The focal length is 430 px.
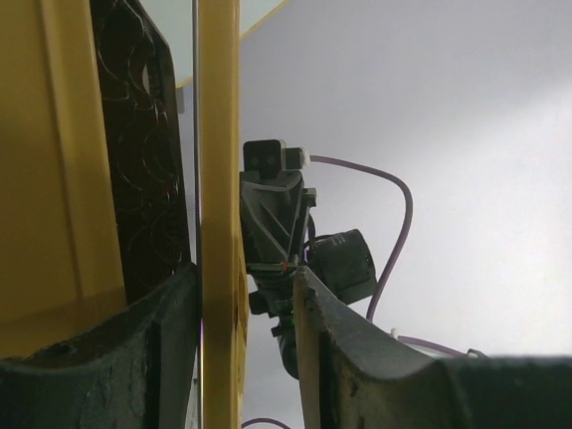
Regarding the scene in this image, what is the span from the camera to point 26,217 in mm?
125

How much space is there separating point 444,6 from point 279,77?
27.9cm

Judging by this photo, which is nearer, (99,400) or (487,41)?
(99,400)

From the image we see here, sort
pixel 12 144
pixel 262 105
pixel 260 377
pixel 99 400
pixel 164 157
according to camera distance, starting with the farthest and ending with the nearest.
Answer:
pixel 260 377 > pixel 262 105 > pixel 164 157 > pixel 12 144 > pixel 99 400

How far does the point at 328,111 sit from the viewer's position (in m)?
0.69

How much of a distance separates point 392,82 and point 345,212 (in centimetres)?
22.0

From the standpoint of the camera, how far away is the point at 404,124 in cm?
70.9

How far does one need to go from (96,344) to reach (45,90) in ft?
0.27

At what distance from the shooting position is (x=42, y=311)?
0.428 ft

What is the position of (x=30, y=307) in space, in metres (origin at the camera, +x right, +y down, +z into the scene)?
(-0.081, 0.029, 0.130)

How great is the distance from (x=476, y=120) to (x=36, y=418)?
78.4 cm

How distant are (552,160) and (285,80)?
1.624ft

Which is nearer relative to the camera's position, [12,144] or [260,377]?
[12,144]

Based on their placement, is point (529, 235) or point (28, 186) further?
point (529, 235)

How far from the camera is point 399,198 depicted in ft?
2.38

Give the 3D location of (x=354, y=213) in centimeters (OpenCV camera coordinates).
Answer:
(11.3, -0.1, 72.3)

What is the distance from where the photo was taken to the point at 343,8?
0.66 m

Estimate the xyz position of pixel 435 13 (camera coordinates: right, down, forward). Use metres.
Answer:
(0.231, -0.312, 0.681)

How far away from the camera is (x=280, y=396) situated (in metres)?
0.77

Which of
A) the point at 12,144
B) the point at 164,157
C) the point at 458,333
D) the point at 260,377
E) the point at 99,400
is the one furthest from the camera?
the point at 458,333

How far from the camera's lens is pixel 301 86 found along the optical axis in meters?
0.68

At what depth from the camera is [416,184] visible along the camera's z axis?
735 mm

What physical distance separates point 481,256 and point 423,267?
0.373ft
